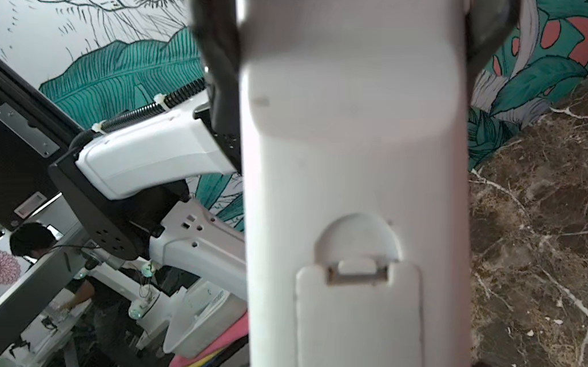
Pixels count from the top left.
The vector from the closed battery cover at (358, 342) to pixel (75, 4) has a length of 0.74 m.
For pixel (257, 108) versus pixel (177, 96), closer to the camera is pixel (257, 108).
The vector from pixel (257, 108) to pixel (107, 1) has a length of 0.69 m.
The estimated distance from pixel (177, 96) to pixel (335, 6) is 0.30 m.
distance from pixel (162, 64) to pixel (265, 318) is roughly 0.68 m
From where the picture was taken, the closed battery cover at (358, 342) is about 0.07 m away.
The scene depth at pixel (265, 318) is 0.07 m.
In this photo, of pixel (75, 4) and pixel (335, 6), the more distant one is pixel (75, 4).
